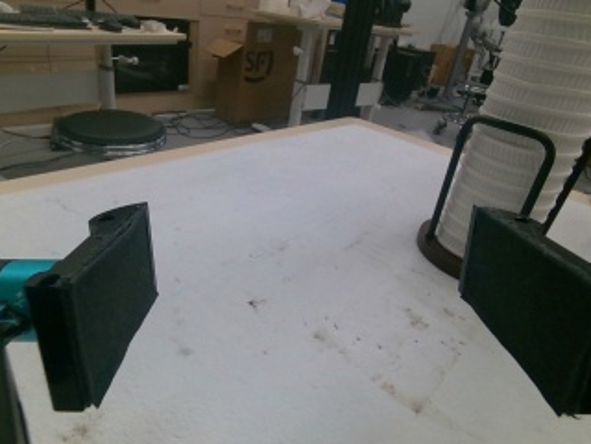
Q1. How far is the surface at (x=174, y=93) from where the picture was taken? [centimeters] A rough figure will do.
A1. 272cm

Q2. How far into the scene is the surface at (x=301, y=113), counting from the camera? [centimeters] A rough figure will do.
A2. 246cm

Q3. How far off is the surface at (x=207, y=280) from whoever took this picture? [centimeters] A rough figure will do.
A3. 29cm

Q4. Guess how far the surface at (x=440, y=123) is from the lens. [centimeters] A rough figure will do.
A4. 344cm

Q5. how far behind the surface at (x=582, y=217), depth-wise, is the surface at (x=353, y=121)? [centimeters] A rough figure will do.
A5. 25cm

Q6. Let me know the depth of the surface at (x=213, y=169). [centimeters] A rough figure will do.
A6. 47cm

